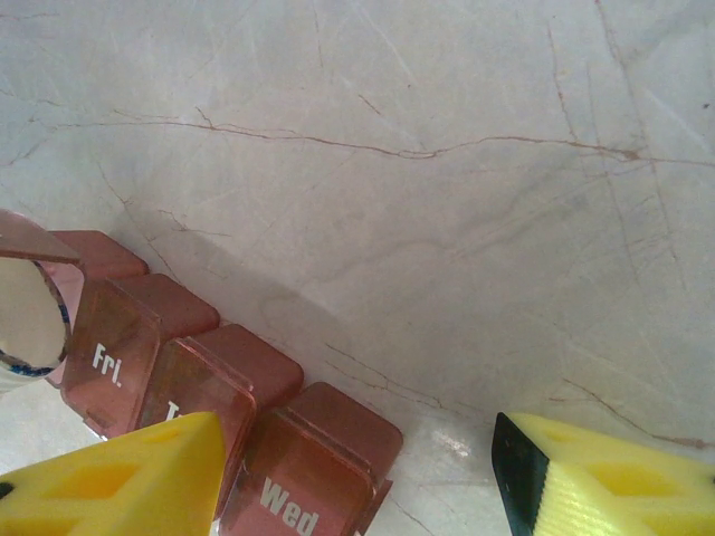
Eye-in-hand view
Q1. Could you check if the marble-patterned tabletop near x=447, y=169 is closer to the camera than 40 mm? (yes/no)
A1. No.

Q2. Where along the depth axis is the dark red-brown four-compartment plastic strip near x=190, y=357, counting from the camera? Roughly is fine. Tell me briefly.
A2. Roughly 98 mm.

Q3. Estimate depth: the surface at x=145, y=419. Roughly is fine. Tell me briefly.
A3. It's about 105 mm away.

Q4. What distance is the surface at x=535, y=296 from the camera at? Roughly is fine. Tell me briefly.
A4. Approximately 88 mm.

